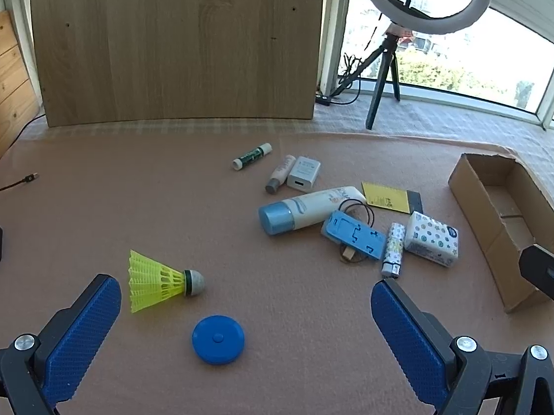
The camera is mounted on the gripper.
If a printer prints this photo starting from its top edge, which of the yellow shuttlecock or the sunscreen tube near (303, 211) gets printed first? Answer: The sunscreen tube.
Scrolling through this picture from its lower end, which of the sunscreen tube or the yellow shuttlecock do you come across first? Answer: The yellow shuttlecock.
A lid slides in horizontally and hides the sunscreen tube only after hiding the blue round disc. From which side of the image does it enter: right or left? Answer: Left.
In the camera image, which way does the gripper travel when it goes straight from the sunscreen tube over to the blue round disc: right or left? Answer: Left.
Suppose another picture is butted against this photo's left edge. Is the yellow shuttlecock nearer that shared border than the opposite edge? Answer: Yes.
